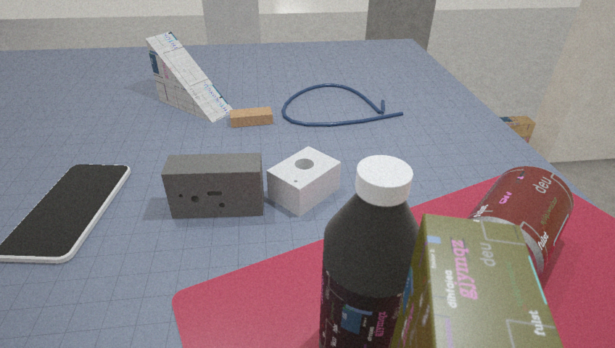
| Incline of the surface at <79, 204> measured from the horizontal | 0 degrees |
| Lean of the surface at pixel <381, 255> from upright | 29 degrees |
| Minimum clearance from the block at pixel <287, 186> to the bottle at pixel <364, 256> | 5 inches |
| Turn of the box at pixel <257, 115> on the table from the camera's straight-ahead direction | 77 degrees |
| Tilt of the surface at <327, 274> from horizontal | 90 degrees |
